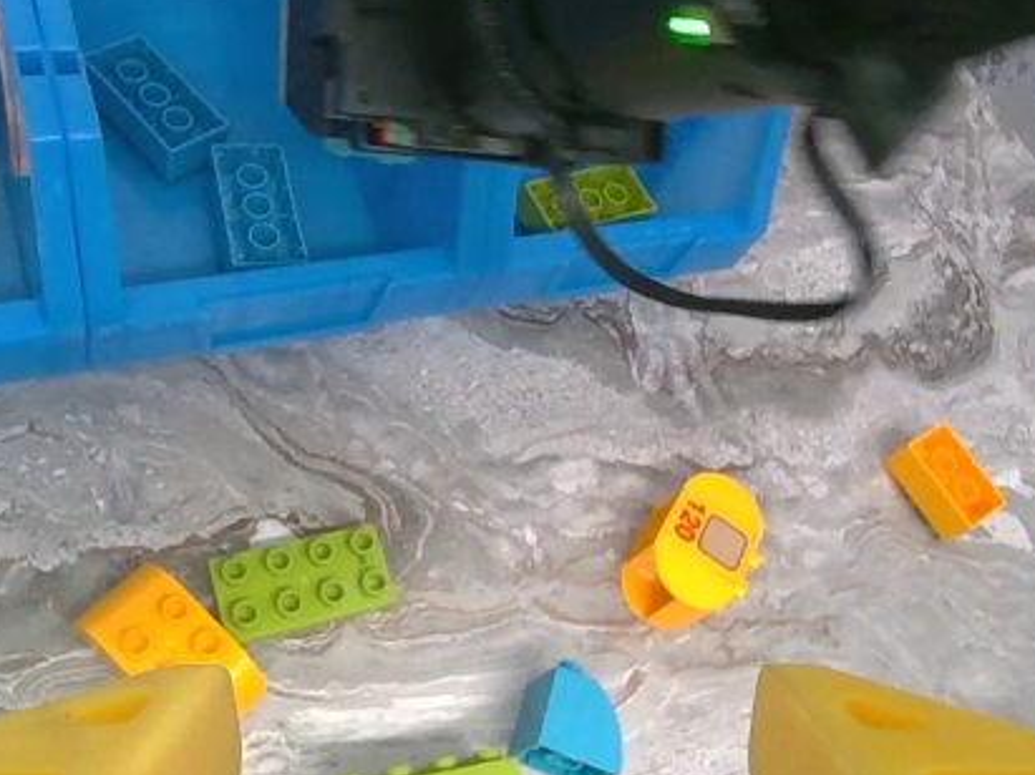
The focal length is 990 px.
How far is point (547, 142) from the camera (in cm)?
25.6
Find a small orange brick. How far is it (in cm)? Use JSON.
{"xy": [152, 625], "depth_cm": 32.6}
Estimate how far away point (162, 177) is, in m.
0.432
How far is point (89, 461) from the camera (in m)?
0.367
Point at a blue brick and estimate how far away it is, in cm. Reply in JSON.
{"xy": [152, 106], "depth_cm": 42.8}
